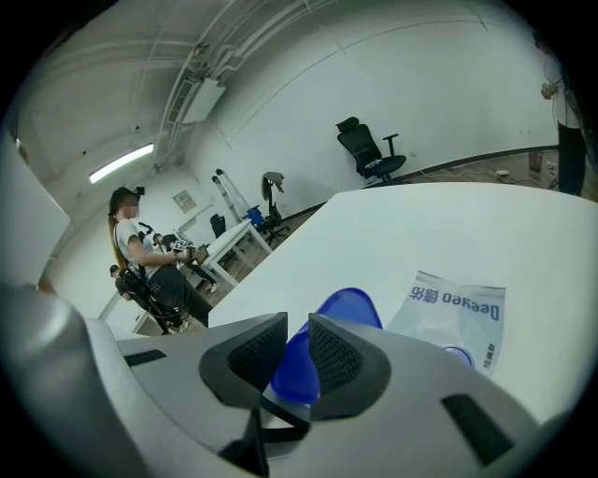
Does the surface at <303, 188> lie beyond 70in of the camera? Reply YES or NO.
YES
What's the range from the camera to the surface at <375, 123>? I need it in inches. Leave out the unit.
55.8
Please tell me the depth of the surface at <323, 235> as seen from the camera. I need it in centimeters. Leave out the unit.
33.6
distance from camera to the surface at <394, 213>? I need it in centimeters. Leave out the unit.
26.3
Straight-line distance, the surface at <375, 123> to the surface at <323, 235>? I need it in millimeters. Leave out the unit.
2125
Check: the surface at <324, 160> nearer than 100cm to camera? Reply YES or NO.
NO
